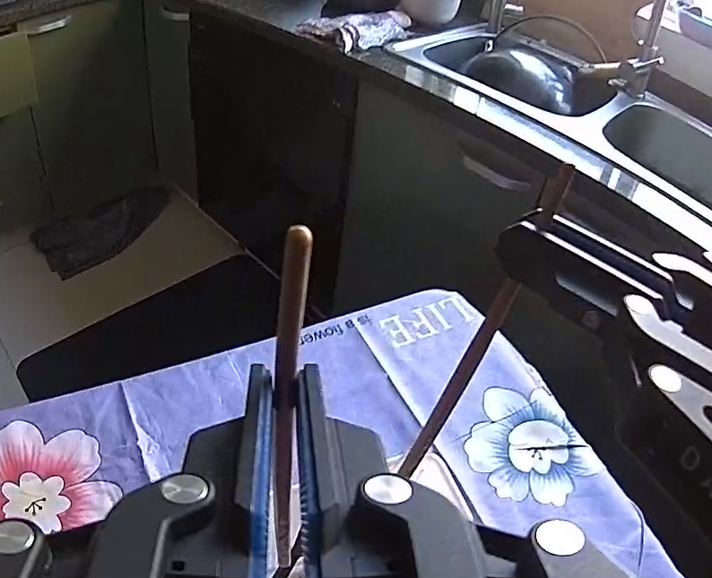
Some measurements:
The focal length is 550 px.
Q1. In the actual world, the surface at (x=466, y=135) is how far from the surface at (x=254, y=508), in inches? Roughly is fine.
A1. roughly 33 inches

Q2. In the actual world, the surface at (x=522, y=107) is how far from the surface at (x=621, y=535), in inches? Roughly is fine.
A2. roughly 26 inches

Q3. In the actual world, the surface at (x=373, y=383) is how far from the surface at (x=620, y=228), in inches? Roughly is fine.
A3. roughly 17 inches

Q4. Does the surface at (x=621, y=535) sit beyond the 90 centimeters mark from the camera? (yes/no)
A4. No

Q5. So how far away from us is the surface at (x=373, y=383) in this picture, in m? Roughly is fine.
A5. 0.53 meters.

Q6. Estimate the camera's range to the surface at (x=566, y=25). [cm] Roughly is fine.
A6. I'd estimate 105 centimeters.

